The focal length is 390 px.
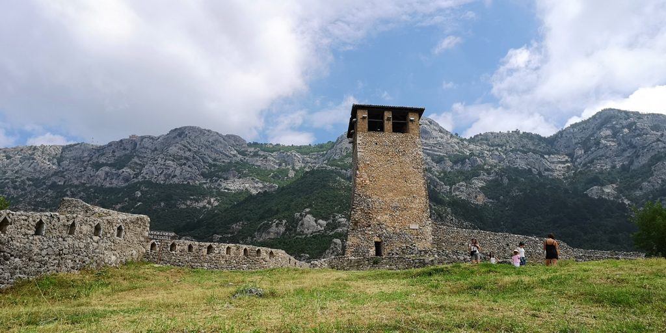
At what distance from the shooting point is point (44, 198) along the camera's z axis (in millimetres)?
71812

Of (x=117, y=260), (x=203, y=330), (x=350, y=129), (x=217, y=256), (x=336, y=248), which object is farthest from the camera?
(x=336, y=248)

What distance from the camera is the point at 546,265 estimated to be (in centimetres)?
1471

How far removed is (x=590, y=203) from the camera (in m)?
60.1

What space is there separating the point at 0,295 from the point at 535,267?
52.0 feet

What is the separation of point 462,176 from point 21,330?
75961 mm

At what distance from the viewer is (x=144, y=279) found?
13617 millimetres

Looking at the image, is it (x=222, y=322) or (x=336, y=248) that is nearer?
(x=222, y=322)

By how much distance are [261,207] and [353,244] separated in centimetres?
4130

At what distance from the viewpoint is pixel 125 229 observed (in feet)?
51.5

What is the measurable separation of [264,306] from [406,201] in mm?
16456

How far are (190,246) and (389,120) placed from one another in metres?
14.7

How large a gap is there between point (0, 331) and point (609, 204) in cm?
7026

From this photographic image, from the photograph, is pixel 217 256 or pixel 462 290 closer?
pixel 462 290

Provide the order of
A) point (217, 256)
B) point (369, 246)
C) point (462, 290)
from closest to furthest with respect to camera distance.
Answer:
1. point (462, 290)
2. point (217, 256)
3. point (369, 246)

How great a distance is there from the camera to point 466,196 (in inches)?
2643

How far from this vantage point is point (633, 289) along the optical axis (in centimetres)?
795

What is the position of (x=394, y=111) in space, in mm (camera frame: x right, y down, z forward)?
(4160, -3719, 26609)

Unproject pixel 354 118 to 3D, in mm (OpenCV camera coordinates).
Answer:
(1467, -3262, 26469)

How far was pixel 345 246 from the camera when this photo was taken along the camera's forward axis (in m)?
22.5

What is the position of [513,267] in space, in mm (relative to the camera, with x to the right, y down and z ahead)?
(6003, 3364, 13078)

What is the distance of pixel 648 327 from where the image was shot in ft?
18.8
